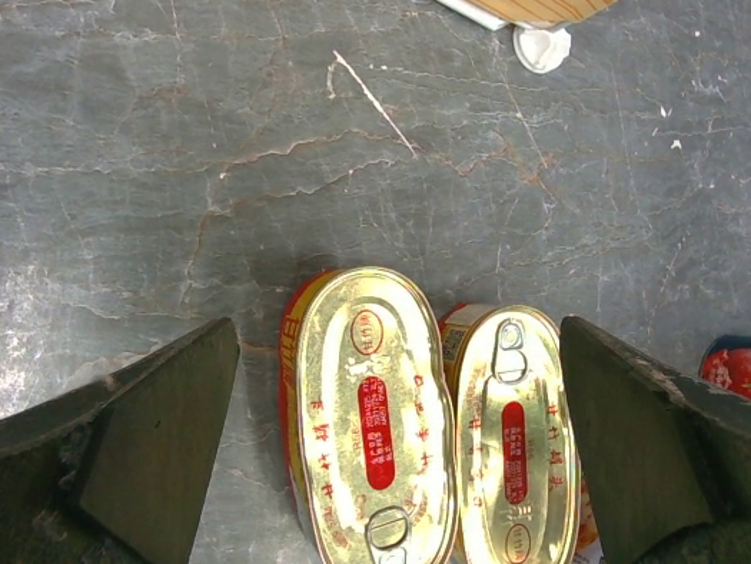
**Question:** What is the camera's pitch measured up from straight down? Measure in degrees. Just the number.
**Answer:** 23

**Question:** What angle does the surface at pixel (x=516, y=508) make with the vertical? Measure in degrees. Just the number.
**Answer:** 89

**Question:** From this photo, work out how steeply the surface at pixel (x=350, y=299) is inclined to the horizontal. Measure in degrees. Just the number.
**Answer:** 14

